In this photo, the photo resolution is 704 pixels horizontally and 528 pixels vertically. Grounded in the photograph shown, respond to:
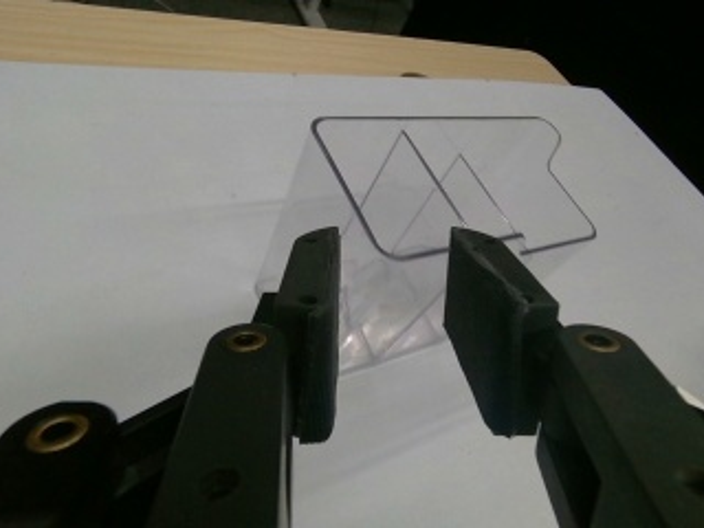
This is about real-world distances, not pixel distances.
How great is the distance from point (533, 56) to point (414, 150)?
488 mm

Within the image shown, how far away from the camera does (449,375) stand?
247 mm

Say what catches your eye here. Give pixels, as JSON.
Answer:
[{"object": "box", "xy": [445, 210]}]

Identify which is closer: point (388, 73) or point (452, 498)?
point (452, 498)

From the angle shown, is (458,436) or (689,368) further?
(689,368)

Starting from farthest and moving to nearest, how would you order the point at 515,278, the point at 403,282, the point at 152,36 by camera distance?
the point at 152,36 > the point at 403,282 > the point at 515,278

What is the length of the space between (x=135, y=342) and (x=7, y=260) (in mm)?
64

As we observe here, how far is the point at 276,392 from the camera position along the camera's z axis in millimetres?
62

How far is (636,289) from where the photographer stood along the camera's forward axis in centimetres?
34.7

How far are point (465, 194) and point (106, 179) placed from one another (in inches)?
7.17

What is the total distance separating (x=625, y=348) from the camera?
0.228 feet

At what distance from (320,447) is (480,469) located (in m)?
0.078

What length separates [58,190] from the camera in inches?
9.08

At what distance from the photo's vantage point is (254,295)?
235mm

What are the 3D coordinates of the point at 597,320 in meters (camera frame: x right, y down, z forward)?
(0.163, 0.037, 0.312)

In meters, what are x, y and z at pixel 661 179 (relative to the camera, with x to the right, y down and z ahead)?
(0.309, -0.085, 0.468)

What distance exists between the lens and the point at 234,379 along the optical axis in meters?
0.064

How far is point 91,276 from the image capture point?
0.212 m
